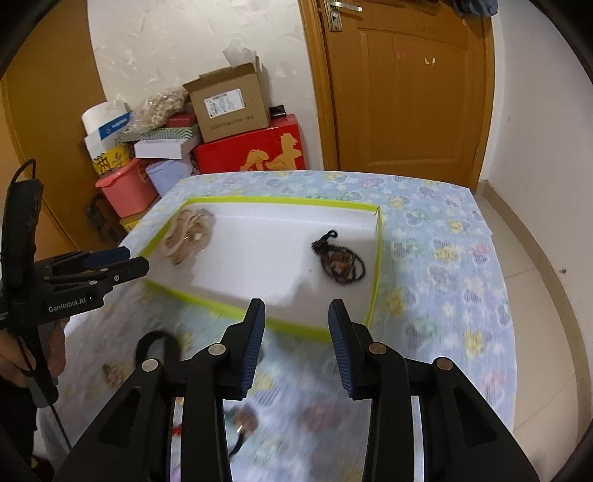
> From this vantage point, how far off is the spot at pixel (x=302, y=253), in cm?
25 centimetres from the camera.
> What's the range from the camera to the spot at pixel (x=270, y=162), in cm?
Its depth is about 80 centimetres.
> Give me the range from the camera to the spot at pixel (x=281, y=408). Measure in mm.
I'd say 145 millimetres.
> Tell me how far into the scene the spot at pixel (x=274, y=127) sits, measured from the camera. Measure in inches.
I'd estimate 28 inches.
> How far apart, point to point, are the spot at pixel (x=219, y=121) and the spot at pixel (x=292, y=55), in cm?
Approximately 38 centimetres.
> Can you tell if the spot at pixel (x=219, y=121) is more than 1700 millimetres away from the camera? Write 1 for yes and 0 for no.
0
